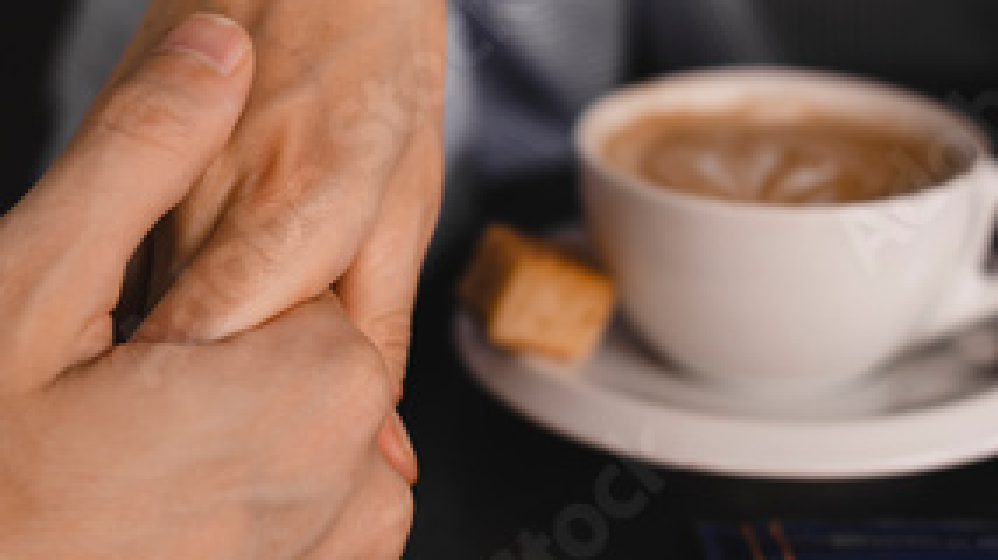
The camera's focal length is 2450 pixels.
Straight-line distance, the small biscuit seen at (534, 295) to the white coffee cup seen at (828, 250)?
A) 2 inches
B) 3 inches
B
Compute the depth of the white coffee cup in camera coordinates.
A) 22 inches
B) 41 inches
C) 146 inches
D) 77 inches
A
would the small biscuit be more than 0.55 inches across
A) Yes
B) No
A
